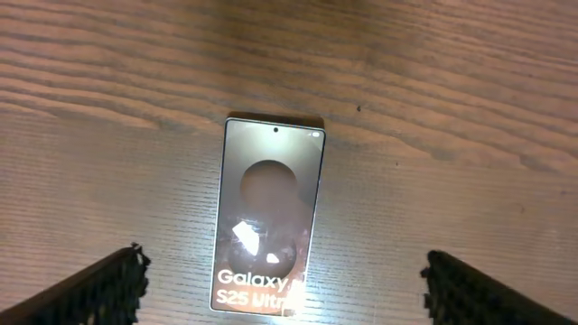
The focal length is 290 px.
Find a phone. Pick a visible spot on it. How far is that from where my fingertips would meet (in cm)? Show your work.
Where the fingertips would meet: pixel (288, 266), depth: about 9.5 cm
Phone: pixel (272, 150), depth: about 22.1 cm
Forward = object depth - fingertip depth = 22.1 - 9.5 = 12.6 cm
Right of the fingertips: about -1.3 cm
Down from the fingertips: about -4.3 cm
Distance = sqrt(forward^2 + right^2 + down^2) = sqrt(12.6^2 + (-1.3)^2 + (-4.3)^2) = 13.4 cm
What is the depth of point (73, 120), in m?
0.218
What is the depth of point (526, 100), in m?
0.237
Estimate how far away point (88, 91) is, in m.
0.215
